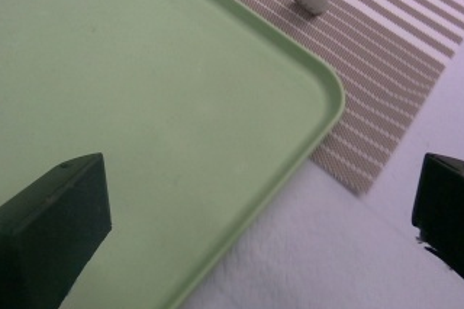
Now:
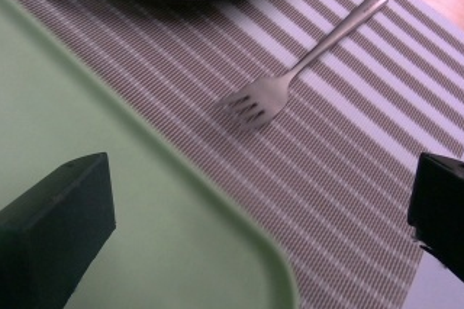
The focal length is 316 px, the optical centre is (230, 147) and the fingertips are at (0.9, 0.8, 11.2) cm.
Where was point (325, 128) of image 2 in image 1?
[355, 23]
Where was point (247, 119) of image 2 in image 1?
[301, 14]
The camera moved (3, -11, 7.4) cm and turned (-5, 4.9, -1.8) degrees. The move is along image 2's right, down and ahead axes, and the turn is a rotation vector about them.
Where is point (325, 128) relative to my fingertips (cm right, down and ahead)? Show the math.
In image 1: (355, 23)
Lens distortion: small
With the camera's turn undone = (355, 23) rotated by (5, -4.9, 1.8) degrees = (333, -2)
Disparity in y = -2 - 128 = -130 px
Pixels from centre = -2 - 147 = -149 px
Depth = (focal length * move down - pixels from centre * move ahead) / disparity = (316 * (-11) - (-149) * 7.4) / (-130) = (-3476 - (-1102.6)) / (-130) = -2373.4 / (-130) = 18.3 cm
Right of the camera = (x - centre x) * depth / focal length = (325 - 230) * 18.3 / 316 = 5.5 cm
Down from the camera = (y - centre y) * depth / focal length = (128 - 147) * 18.3 / 316 = -1.1 cm
Offset = (right, down, depth) - fingertips = (5.5, -1.1, 18.3) - (0.9, 0.8, 11.2) = (4.6, -1.9, 7.1) cm
Between the fingers? no
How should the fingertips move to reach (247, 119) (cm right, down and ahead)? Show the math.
In image 1: (301, 14)
Lens distortion: small
With the camera's turn undone = (301, 14) rotated by (5, -4.9, 1.8) degrees = (280, -15)
Disparity in y = -15 - 119 = -134 px
Pixels from centre = -15 - 147 = -162 px
Depth = (focal length * move down - pixels from centre * move ahead) / disparity = (316 * (-11) - (-162) * 7.4) / (-134) = (-3476 - (-1198.8)) / (-134) = -2277.2 / (-134) = 17.0 cm
Right of the camera = (x - centre x) * depth / focal length = (247 - 230) * 17.0 / 316 = 0.9 cm
Down from the camera = (y - centre y) * depth / focal length = (119 - 147) * 17.0 / 316 = -1.5 cm
Offset = (right, down, depth) - fingertips = (0.9, -1.5, 17.0) - (0.9, 0.8, 11.2) = (0.0, -2.3, 5.8) cm
Between the fingers? no
